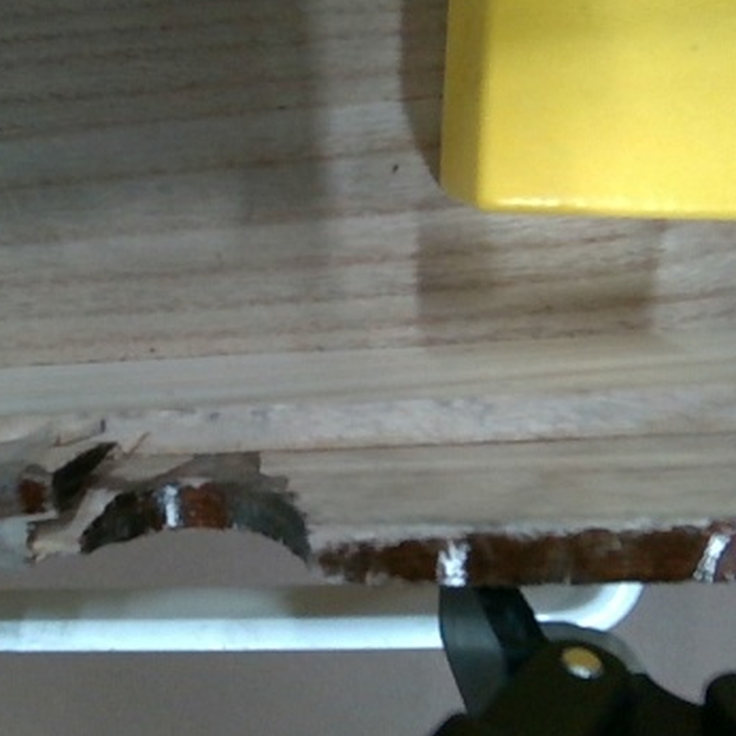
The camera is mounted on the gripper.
1. I need to line up with the white handle near (264,632). How far sideways? (in millimetres) Answer in JSON. Count left as positive.
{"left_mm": -14}
2. Distance the end effector must still advance to draw even with the white handle near (264,632)? (in millimetres) Answer in JSON.
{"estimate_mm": 19}
3. What is the vertical displacement of the white handle near (264,632) from the gripper axis in the gripper frame? (in millimetres) Answer in JSON. Count up as positive.
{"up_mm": -25}
